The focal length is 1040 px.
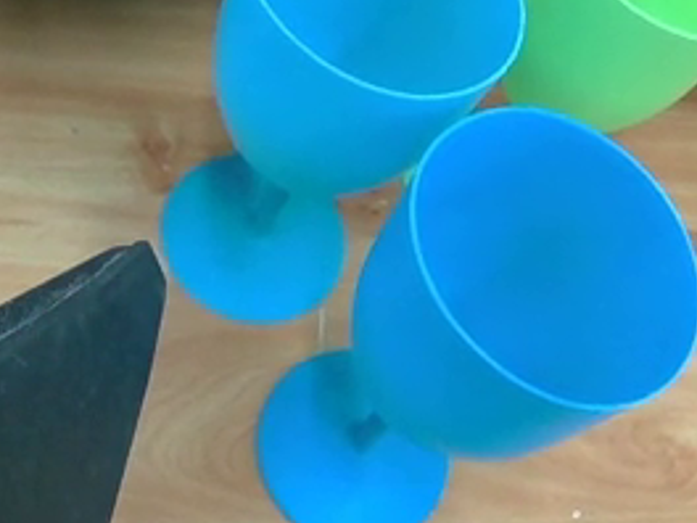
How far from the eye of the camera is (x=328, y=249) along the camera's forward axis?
426 mm

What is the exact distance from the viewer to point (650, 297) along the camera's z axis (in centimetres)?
27.8

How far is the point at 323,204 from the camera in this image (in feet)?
1.425

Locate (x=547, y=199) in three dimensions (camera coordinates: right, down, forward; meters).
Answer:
(0.059, -0.018, 0.300)

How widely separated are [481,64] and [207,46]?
0.633 feet

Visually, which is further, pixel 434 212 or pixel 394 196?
pixel 394 196

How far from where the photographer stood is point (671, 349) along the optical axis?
10.20 inches

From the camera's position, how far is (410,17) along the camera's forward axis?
0.332 m

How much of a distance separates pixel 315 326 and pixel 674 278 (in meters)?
0.174

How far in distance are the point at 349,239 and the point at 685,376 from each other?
0.163 meters

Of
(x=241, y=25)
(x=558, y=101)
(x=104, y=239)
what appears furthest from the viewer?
(x=104, y=239)

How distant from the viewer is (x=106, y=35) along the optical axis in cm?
44.3

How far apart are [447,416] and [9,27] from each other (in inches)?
10.54

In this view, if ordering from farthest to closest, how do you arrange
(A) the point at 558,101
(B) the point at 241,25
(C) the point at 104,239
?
(C) the point at 104,239, (A) the point at 558,101, (B) the point at 241,25

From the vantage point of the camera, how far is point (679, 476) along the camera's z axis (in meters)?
0.433

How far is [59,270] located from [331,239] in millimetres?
106

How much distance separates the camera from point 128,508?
1.197 ft

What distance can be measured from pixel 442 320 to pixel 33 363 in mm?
137

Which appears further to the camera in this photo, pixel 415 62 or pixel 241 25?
pixel 415 62

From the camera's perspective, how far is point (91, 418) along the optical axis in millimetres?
132

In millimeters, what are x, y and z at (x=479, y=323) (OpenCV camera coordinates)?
(43, 20, 338)

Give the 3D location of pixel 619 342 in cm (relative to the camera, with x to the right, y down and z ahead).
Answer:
(7.5, 2.2, 28.1)

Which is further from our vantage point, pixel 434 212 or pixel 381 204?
pixel 381 204
